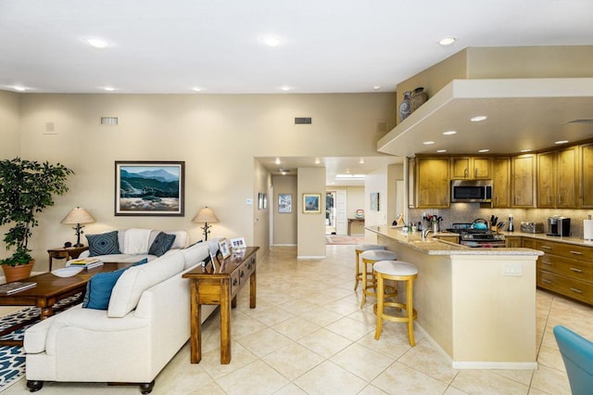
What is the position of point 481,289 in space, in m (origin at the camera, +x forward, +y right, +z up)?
(2.37, 1.65, -0.83)

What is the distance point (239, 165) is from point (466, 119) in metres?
3.96

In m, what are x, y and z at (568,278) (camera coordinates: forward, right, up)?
(3.87, 3.98, -1.19)

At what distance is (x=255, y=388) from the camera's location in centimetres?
207

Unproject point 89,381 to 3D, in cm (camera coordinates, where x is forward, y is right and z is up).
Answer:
(202, -159, -141)

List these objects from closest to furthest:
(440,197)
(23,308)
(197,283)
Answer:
(197,283), (23,308), (440,197)

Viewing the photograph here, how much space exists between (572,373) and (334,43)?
345 centimetres

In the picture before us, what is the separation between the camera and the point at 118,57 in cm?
369

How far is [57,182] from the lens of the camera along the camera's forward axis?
202 inches

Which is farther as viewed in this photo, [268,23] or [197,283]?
[268,23]

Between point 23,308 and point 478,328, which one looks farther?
point 23,308

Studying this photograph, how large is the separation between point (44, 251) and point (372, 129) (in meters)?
7.05

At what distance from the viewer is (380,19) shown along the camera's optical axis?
273 cm

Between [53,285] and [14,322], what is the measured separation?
845 millimetres

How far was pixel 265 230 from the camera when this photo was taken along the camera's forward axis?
7438 mm

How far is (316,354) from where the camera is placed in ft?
8.32

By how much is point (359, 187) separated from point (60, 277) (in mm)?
10900

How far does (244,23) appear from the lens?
9.37ft

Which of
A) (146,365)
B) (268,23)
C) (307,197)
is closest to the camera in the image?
(146,365)

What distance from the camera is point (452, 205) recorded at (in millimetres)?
5391

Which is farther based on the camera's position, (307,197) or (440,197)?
(307,197)

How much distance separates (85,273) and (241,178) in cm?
292

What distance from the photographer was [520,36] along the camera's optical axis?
108 inches
